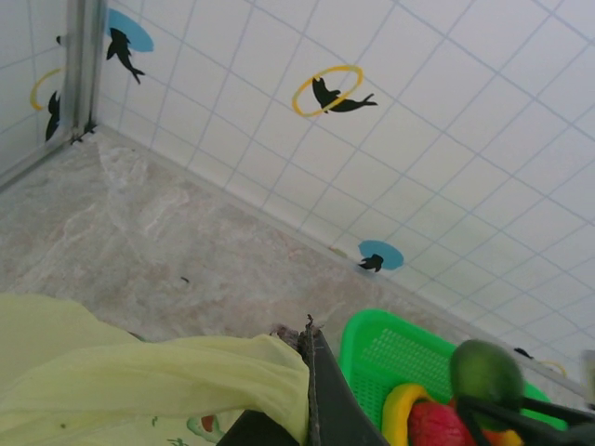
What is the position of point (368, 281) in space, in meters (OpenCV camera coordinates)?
(0.130, 0.102, 0.659)

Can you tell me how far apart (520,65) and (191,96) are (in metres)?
0.446

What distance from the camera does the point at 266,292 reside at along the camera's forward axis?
545 mm

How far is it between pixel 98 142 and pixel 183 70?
184mm

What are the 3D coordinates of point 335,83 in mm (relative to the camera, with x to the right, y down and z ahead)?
(52, -192, 493)

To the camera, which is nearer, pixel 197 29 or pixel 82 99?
pixel 197 29

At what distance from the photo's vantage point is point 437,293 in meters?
0.705

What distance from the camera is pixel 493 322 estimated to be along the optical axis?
721mm

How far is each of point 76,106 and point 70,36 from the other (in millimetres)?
115

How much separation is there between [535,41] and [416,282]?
1.419 ft

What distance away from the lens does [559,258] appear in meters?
0.589

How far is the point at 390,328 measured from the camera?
0.496m

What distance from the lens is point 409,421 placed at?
453 mm

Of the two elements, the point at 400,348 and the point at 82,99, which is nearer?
the point at 400,348

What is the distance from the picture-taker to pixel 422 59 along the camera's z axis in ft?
1.474

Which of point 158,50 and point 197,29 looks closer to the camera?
point 197,29

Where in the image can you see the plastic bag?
(139,381)

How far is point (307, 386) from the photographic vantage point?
77 millimetres
